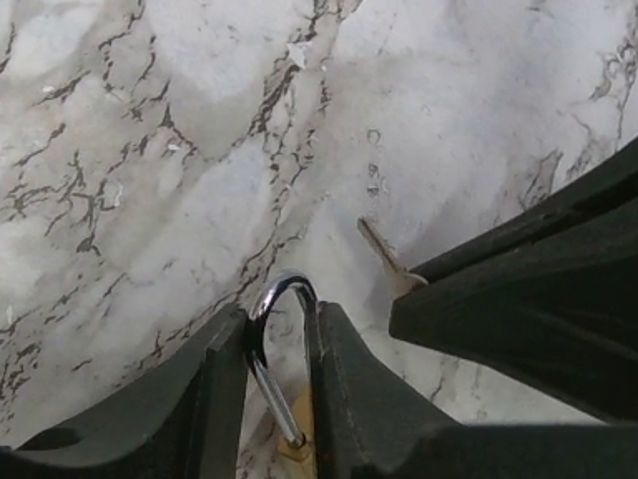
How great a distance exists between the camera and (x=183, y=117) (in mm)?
183

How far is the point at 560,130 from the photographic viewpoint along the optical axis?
28.1 cm

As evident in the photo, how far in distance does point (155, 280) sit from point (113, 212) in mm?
21

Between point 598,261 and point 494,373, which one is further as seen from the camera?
point 494,373

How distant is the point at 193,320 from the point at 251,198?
0.040m

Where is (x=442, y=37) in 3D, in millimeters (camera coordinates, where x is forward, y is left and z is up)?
(249, -47, 77)

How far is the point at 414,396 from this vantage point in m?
0.090

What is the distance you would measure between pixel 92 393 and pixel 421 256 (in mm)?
116

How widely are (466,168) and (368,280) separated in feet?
0.215

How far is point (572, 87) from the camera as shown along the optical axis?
0.957ft

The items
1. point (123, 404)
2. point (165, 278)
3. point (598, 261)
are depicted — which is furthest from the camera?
point (165, 278)

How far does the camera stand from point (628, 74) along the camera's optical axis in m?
0.321

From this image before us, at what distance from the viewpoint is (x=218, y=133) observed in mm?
188

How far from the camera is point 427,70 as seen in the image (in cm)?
24.1

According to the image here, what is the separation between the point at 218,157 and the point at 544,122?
15.4 cm

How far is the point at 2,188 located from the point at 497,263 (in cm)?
12.4

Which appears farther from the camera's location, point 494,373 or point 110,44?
point 494,373

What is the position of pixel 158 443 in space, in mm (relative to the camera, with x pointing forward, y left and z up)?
(71, 18, -22)

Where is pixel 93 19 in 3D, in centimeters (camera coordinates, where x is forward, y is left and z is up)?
(17.3, 6.1, 5.9)

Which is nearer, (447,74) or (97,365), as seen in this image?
(97,365)

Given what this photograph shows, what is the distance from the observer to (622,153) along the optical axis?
0.167 m

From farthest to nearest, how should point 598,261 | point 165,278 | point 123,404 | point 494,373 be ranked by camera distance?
point 494,373, point 165,278, point 598,261, point 123,404

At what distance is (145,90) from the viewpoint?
17.8 centimetres
